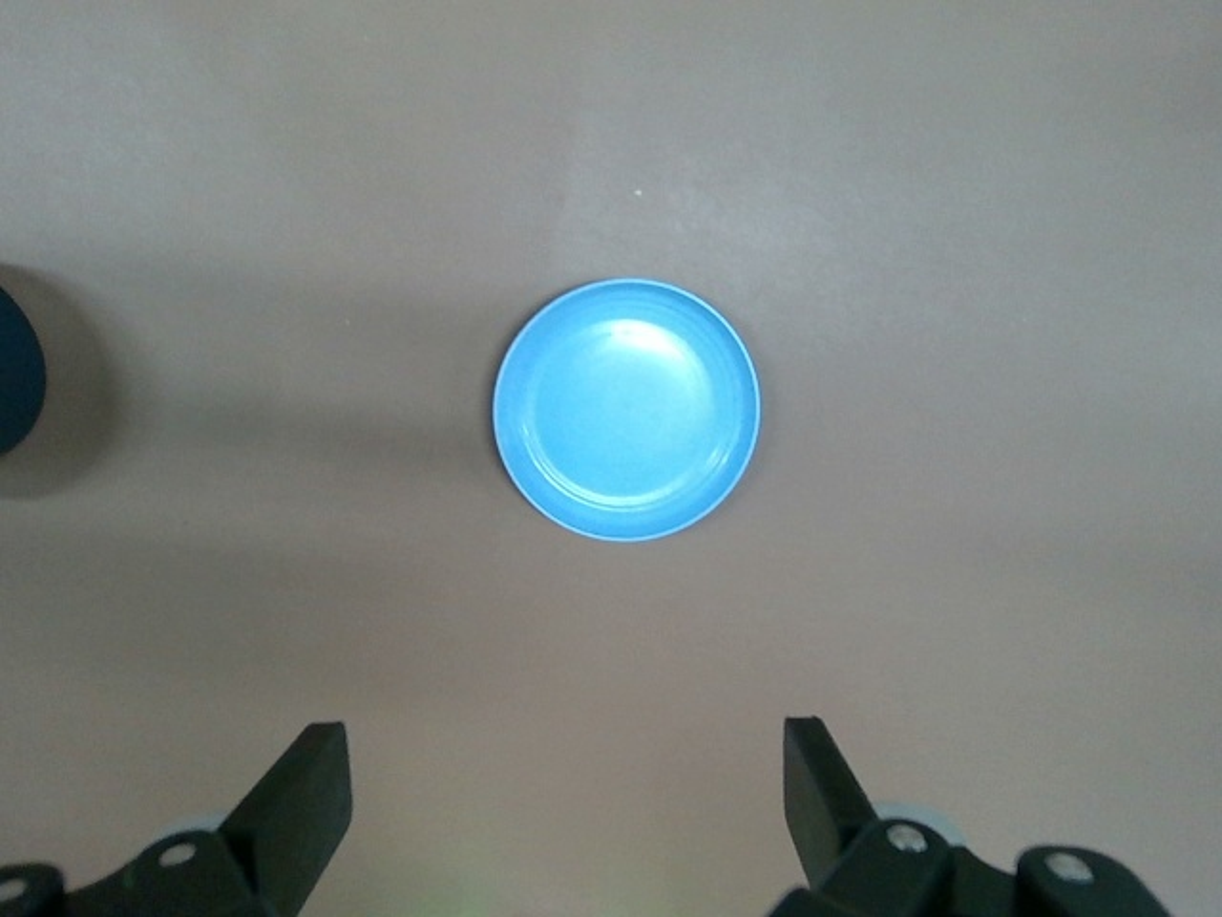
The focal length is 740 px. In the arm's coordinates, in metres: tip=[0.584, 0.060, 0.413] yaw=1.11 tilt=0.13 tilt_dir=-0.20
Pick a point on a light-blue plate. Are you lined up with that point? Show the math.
Light-blue plate: pixel (625, 402)
Going straight down, the gripper lands at: (576, 409)
Error right in the picture ~ 0.037 m
Error up in the picture ~ 0.005 m
Picture right, in the arm's axes = (cos(yaw), sin(yaw)) = (cos(1.11), sin(1.11)) = (0.445, 0.896)
Picture up, in the arm's axes = (-sin(yaw), cos(yaw)) = (-0.896, 0.445)
Move = error right * picture right + error up * picture up = 0.037 * (0.445, 0.896) + 0.005 * (-0.896, 0.445) = (0.012, 0.035) m
Target = tip + move = (0.584, 0.060) + (0.012, 0.035) = (0.596, 0.095) m
Length of the move = sqrt(0.012**2 + 0.035**2) = 0.037 m
Lined up (within 0.02 m)? 0.037 >= 0.02, so no
